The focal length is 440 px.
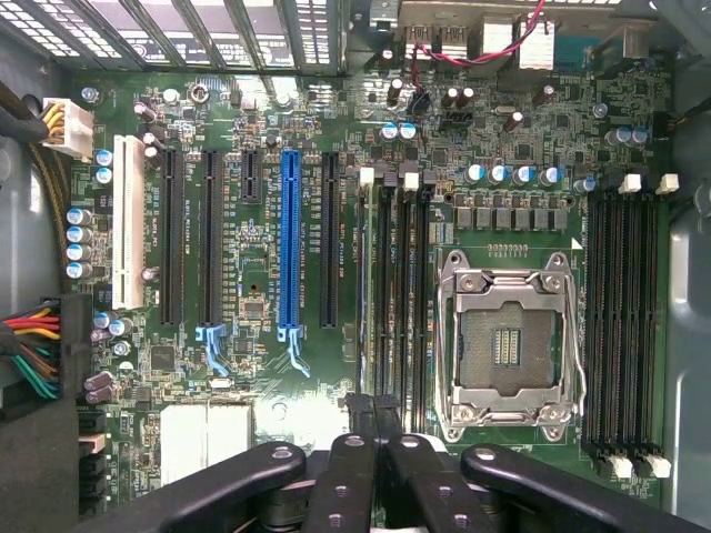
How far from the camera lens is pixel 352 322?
23.2 cm

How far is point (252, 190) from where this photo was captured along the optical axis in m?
0.221

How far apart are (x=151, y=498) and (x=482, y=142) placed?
0.712 ft

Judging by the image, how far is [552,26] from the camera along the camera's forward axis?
0.205m

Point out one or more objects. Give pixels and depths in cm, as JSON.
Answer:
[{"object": "motherboard", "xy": [257, 368], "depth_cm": 23.1}]

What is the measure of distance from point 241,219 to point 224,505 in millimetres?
166

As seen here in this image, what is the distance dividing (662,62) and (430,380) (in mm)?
215

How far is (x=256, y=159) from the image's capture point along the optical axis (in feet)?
0.726

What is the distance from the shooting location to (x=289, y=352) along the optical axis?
0.709 ft

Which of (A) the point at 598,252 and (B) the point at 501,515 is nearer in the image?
(B) the point at 501,515

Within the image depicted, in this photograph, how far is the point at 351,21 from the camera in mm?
207

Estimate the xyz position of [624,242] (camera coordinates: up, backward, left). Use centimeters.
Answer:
(1.6, -23.4, -14.6)

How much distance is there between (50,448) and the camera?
0.609 feet

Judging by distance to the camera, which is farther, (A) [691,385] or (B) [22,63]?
(A) [691,385]

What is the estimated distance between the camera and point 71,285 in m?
0.226

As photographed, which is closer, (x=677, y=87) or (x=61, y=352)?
(x=61, y=352)

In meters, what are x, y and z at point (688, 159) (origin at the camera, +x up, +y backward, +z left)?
(0.059, -0.227, -0.175)

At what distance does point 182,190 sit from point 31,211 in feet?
0.230
